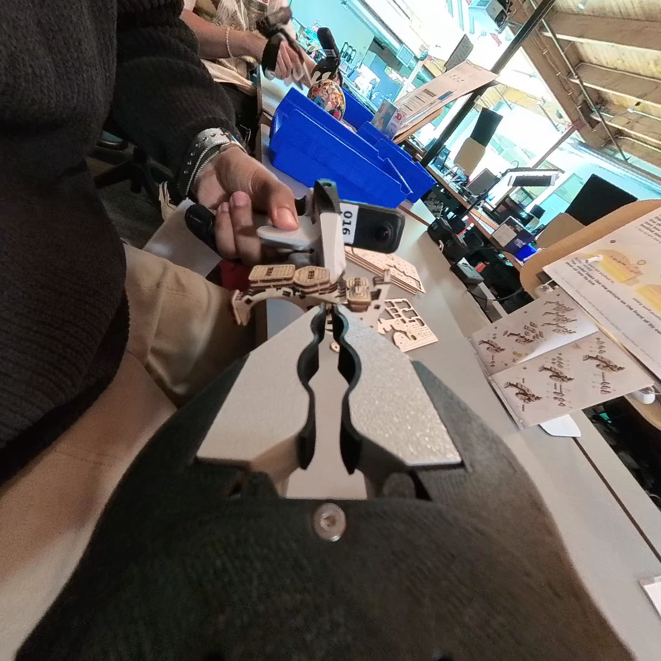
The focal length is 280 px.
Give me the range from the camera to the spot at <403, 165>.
984 mm
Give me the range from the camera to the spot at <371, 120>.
1197 mm
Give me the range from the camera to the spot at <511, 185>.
2087 mm
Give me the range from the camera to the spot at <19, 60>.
134 mm
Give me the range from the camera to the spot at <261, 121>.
688 mm
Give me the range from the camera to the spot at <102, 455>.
205 mm
